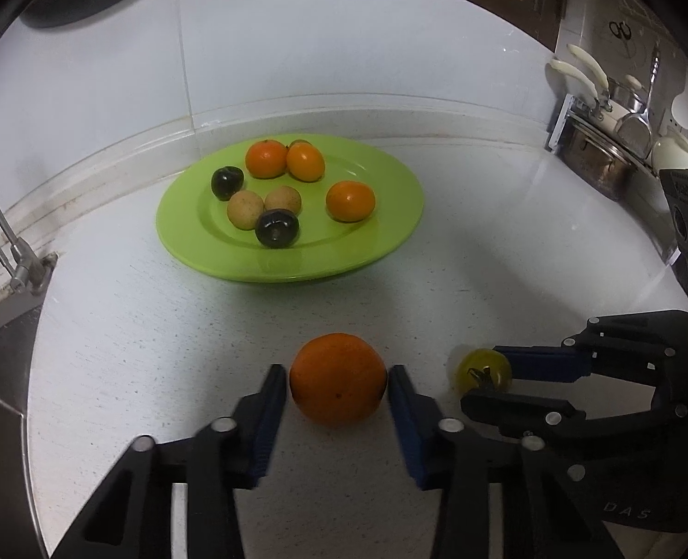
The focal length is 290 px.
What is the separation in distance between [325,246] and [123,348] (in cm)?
14.7

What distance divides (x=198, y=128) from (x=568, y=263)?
1.367ft

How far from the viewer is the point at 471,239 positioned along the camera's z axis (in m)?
0.220

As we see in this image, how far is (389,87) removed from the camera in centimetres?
31.6

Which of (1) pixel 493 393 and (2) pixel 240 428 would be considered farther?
(1) pixel 493 393

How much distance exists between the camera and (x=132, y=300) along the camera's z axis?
0.510ft

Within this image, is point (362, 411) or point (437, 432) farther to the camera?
point (362, 411)

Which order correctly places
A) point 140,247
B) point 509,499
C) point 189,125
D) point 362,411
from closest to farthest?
point 509,499 < point 362,411 < point 140,247 < point 189,125

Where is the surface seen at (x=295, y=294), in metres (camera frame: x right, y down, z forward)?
(-0.029, 0.009, 0.168)

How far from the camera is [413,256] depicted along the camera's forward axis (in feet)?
0.649

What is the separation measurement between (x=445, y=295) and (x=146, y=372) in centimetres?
18.9

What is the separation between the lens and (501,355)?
0.121m

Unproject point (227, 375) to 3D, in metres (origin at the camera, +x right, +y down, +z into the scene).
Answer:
(-0.060, 0.049, 0.131)

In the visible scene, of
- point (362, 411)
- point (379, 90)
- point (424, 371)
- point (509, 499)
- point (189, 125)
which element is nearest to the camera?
point (509, 499)

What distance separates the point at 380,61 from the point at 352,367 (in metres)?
0.363

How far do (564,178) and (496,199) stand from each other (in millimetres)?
304

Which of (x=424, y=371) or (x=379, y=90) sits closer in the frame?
(x=424, y=371)

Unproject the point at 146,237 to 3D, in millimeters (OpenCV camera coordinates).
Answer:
(-168, -39, 198)

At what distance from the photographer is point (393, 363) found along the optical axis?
0.143m

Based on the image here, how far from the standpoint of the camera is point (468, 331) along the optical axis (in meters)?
0.159

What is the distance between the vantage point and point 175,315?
15.1cm

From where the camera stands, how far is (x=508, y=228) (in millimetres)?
239

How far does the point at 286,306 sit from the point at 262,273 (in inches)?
0.95
